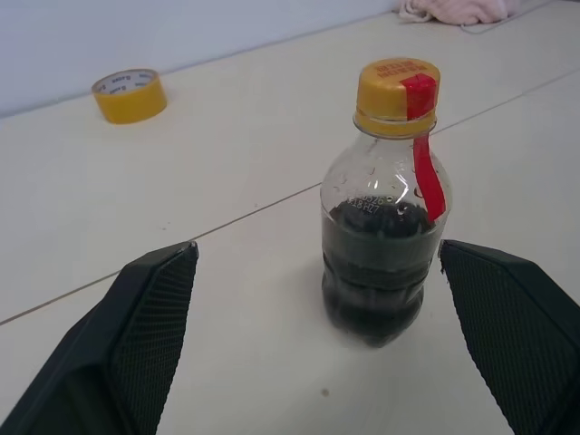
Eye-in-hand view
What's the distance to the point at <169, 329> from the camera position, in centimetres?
7.9 centimetres
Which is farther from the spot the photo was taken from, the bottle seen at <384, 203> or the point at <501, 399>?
the bottle seen at <384, 203>
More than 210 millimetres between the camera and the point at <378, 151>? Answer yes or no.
no
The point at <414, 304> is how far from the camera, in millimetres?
201 millimetres
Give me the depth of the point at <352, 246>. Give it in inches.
6.5 inches
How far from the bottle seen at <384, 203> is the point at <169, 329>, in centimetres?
10.2 centimetres
